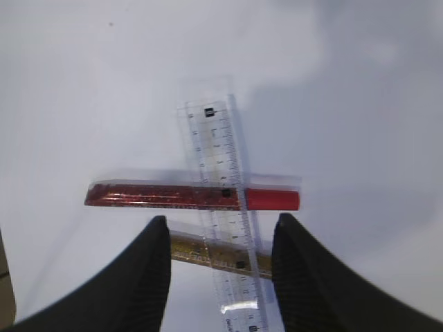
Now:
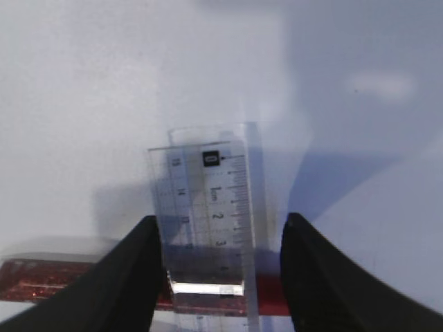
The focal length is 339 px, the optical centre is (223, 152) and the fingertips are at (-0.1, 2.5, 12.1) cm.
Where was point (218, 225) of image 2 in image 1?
[217, 150]
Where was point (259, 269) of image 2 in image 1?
[245, 184]
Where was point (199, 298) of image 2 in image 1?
[212, 198]
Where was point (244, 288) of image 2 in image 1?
[238, 197]
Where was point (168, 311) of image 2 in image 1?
[194, 209]
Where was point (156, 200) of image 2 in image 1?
[182, 139]
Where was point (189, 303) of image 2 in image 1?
[206, 202]
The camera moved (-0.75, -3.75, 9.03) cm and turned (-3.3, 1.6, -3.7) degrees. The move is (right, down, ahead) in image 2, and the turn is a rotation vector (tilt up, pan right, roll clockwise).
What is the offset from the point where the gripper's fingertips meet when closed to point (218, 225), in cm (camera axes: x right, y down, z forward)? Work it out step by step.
In image 1: (217, 150)
Lens distortion: small
With the camera's turn undone = (217, 150) rotated by (3.3, -1.6, 3.7) degrees = (208, 130)
Disparity in y = 130 - 225 = -95 px
Pixels from centre = 130 - 152 = -22 px
Depth = (focal length × move down - pixels from centre × move ahead) / disparity = (339 × (-3.75) - (-22) × 9.03) / (-95) = (-1271.25 - (-198.66)) / (-95) = -1072.59 / (-95) = 11.3 cm
Right of the camera = (x - centre x) × depth / focal length = (218 - 223) × 11.3 / 339 = -0.2 cm
Down from the camera = (y - centre y) × depth / focal length = (225 - 152) × 11.3 / 339 = 2.4 cm
Offset = (right, down, depth) - fingertips = (-0.2, 2.4, 11.3) - (-0.1, 2.5, 12.1) = (-0.1, -0.1, -0.8) cm
Between the fingers? yes
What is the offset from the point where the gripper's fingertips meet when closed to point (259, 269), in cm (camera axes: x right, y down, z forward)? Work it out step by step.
In image 1: (245, 184)
Lens distortion: small
With the camera's turn undone = (245, 184) rotated by (3.3, -1.6, 3.7) degrees = (234, 165)
Disparity in y = 165 - 269 = -104 px
Pixels from centre = 165 - 152 = 13 px
Depth = (focal length × move down - pixels from centre × move ahead) / disparity = (339 × (-3.75) - 13 × 9.03) / (-104) = (-1271.25 - 117.39) / (-104) = -1388.64 / (-104) = 13.4 cm
Right of the camera = (x - centre x) × depth / focal length = (259 - 223) × 13.4 / 339 = 1.4 cm
Down from the camera = (y - centre y) × depth / focal length = (269 - 152) × 13.4 / 339 = 4.6 cm
Offset = (right, down, depth) - fingertips = (1.4, 4.6, 13.4) - (-0.1, 2.5, 12.1) = (1.5, 2.1, 1.3) cm
Between the fingers? no
